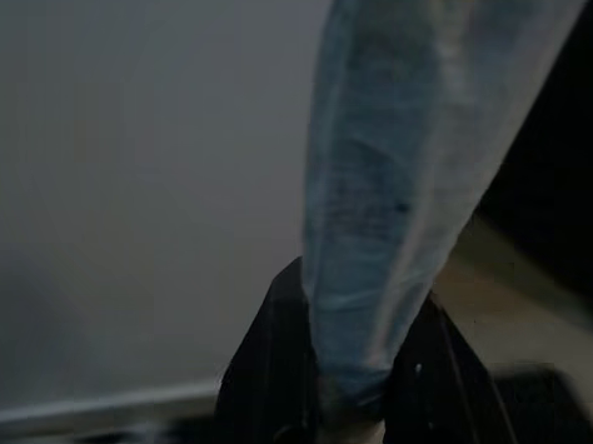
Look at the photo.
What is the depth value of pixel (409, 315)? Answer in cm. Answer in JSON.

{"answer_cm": 6.6}

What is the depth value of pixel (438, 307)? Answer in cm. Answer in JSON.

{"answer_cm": 7.8}

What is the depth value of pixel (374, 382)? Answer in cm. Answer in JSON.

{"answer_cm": 7.3}

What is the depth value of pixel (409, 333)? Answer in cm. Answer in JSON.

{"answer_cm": 7.2}

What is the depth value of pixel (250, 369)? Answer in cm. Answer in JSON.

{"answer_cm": 6.9}

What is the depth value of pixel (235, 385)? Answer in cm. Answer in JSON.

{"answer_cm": 6.7}

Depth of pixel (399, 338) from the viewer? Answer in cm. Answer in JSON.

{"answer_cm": 6.8}

